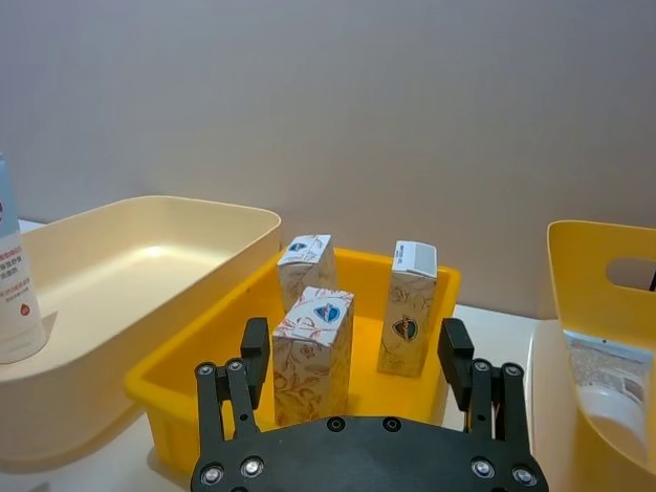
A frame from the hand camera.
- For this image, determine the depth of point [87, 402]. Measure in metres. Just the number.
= 0.268
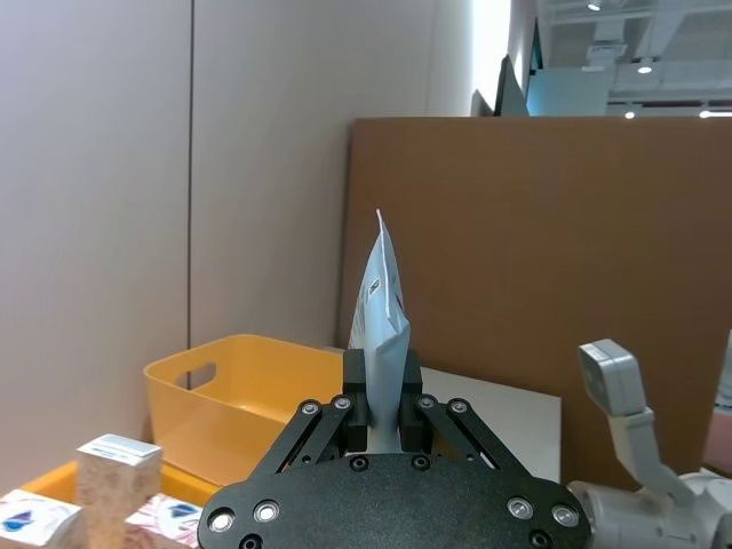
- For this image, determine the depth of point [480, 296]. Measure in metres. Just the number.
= 0.883
